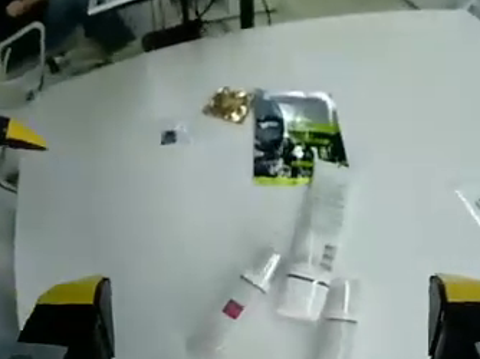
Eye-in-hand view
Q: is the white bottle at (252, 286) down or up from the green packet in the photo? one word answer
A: down
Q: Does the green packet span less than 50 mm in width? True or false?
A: false
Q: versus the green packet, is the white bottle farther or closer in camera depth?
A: closer
